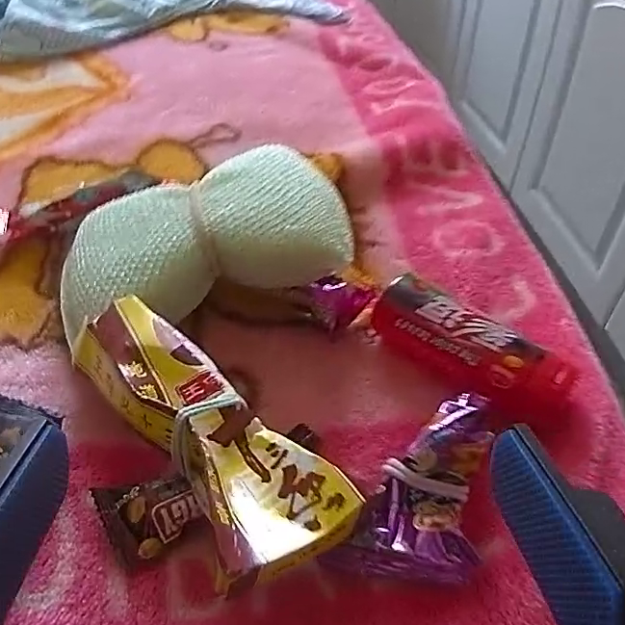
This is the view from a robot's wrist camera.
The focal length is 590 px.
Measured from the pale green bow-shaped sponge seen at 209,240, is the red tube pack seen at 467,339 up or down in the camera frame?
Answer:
down
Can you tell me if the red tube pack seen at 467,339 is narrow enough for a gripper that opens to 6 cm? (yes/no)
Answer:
yes
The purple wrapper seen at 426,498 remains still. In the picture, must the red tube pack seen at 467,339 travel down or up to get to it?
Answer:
down
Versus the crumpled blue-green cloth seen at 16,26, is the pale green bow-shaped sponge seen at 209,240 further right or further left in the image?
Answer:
right
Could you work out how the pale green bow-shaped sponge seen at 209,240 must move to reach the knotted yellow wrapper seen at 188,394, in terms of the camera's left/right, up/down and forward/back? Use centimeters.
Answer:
left 0.1 cm; down 5.4 cm; back 5.1 cm
